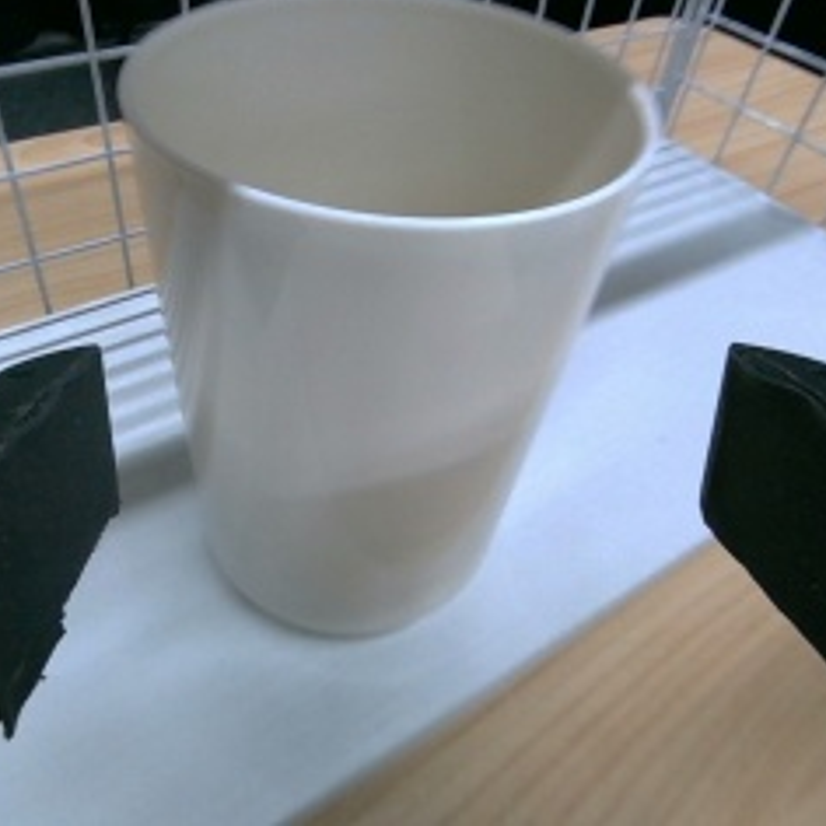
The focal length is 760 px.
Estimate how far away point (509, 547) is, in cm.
17.7
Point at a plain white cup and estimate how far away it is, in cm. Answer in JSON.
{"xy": [393, 138], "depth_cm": 14.0}
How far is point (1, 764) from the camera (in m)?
0.14
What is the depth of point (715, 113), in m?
0.39
